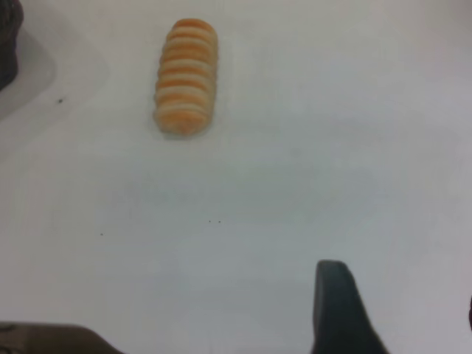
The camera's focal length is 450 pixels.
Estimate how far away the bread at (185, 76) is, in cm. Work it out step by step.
True span ≈ 6.2 cm
Edge pixels: (158, 75), (215, 79)
Span in the image = √((215 - 158)² + (79 - 75)²) = 57 px
Distance from the camera = focal length × true span / span in the image = 450 × 6.2 / 57 = 48.9 cm
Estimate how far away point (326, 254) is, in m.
0.429
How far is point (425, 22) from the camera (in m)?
0.557
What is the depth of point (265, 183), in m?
0.463
